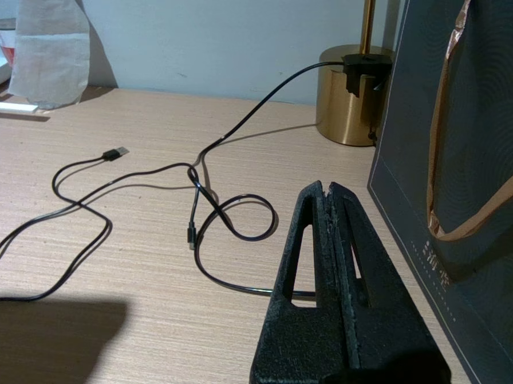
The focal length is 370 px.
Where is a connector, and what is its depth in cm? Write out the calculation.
Location: (190, 229)
Opposite edges: (192, 222), (192, 250)
Size in pixels = 250 - 222 = 28 px
Actual size ≈ 3.1 cm
Distance = focal length · actual size / size in pixels = 370 · 3.1 / 28 = 41.0 cm
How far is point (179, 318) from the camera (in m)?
0.329
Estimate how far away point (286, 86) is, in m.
0.627
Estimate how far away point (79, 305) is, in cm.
33.5
